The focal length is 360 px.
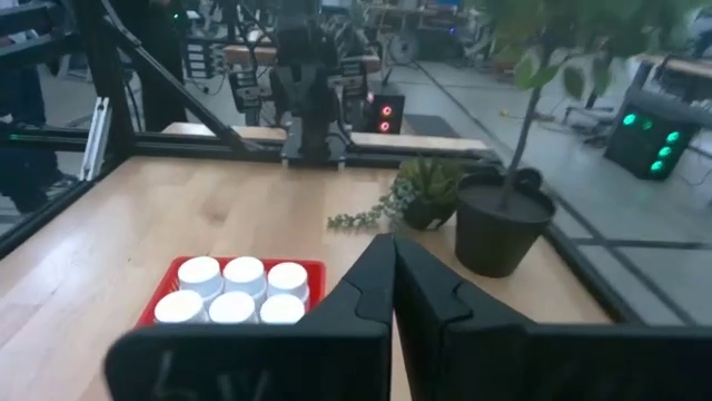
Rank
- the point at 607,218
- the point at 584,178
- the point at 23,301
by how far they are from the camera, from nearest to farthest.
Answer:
the point at 23,301
the point at 607,218
the point at 584,178

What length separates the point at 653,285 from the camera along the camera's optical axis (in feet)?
5.99

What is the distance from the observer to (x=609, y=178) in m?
2.95

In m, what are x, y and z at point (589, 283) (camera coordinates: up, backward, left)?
(-0.104, -0.449, -0.294)

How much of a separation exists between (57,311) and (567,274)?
23.51 inches

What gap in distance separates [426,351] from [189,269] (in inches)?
12.28

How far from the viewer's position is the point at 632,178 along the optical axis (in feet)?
9.79

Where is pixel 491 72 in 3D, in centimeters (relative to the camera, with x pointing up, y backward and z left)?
(167.1, -472.1, -179.0)

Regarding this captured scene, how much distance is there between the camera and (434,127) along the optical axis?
349.1cm

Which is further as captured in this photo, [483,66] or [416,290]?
[483,66]

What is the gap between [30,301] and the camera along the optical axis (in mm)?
375

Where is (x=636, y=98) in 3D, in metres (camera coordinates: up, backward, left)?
(0.904, -3.178, -2.509)

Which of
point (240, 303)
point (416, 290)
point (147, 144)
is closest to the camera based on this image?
point (416, 290)

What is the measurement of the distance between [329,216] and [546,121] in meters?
4.22

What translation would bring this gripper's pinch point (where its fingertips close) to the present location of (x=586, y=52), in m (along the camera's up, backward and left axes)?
(0.139, -0.183, -0.179)

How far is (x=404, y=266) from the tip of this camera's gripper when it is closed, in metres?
0.02

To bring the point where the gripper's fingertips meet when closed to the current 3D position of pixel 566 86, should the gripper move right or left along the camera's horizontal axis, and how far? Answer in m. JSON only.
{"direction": "right", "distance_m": 0.182}

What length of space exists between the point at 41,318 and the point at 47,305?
0.057 feet

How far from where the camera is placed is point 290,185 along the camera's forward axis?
0.64 metres

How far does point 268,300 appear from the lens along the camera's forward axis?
1.026 feet

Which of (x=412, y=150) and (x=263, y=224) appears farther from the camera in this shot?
(x=412, y=150)

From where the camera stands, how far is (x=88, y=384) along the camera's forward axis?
12.01 inches

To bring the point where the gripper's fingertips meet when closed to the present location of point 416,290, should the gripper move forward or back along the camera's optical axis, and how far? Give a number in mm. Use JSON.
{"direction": "back", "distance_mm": 33}

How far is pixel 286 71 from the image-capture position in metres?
0.47

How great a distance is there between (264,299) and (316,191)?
0.995 feet

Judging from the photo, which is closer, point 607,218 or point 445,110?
point 607,218

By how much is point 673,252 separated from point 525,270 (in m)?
2.33
